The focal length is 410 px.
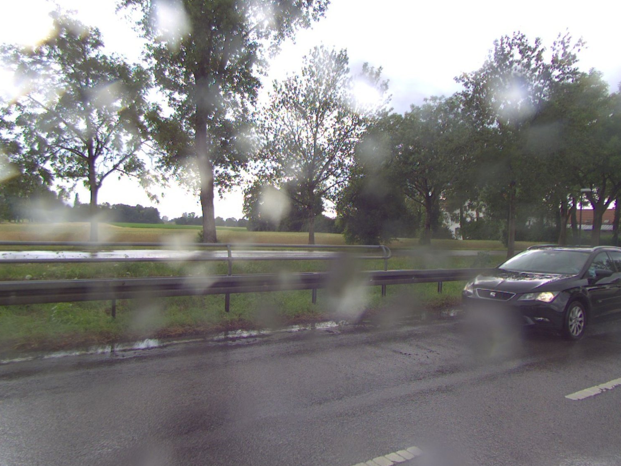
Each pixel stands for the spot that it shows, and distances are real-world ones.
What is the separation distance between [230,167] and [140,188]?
217 inches

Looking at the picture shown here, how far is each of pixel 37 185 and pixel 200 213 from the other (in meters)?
8.78

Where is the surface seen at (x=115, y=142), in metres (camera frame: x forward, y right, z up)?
(20.65, -10.13, 4.51)

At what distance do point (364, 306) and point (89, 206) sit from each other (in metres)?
17.6

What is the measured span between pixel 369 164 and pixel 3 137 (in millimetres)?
25537

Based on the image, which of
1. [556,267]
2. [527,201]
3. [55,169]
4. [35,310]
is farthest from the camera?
[527,201]

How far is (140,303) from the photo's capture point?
25.2ft

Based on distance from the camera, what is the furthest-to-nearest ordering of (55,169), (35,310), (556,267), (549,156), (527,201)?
(549,156) → (527,201) → (55,169) → (556,267) → (35,310)

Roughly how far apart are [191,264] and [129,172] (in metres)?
11.2

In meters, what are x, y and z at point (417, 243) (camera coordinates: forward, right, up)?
(38.55, 9.89, -0.91)

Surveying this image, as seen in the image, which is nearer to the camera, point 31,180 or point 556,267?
point 556,267

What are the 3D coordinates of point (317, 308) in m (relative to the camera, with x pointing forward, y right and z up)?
(7.81, 0.14, -1.39)

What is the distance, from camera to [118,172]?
2056 cm

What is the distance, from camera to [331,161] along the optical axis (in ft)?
86.5

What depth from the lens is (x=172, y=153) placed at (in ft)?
78.4

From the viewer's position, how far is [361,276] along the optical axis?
8.96m

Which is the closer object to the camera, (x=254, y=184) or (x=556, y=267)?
(x=556, y=267)

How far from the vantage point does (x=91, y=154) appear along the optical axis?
67.4 ft

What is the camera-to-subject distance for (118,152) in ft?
68.8

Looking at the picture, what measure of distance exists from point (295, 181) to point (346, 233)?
7.56 meters

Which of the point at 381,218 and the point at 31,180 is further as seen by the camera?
the point at 381,218

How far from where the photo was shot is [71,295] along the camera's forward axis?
5804 mm

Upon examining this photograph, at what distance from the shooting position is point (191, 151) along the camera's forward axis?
24410mm
